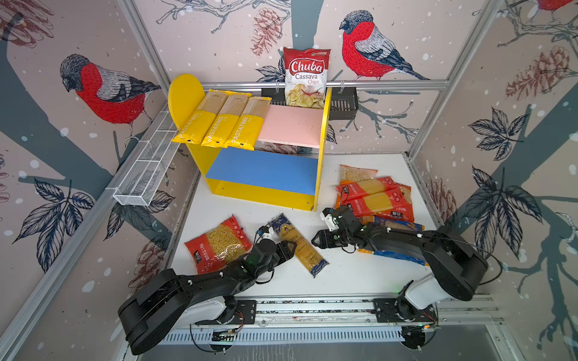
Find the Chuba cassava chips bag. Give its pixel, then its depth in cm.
(306, 69), 85.7 cm
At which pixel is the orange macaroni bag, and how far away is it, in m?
(348, 175), 1.081 m
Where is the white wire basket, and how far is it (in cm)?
(137, 188), 70.6 cm
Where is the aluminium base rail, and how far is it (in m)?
(267, 322), 0.733 m
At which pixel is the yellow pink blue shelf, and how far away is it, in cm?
(284, 167), 99.0 cm
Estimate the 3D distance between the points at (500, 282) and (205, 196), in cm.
120.3
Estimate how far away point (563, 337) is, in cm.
56.4
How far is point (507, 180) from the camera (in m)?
0.706
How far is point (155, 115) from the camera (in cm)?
88.6
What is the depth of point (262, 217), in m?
0.979
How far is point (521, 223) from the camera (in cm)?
66.0
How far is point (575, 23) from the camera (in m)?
0.519
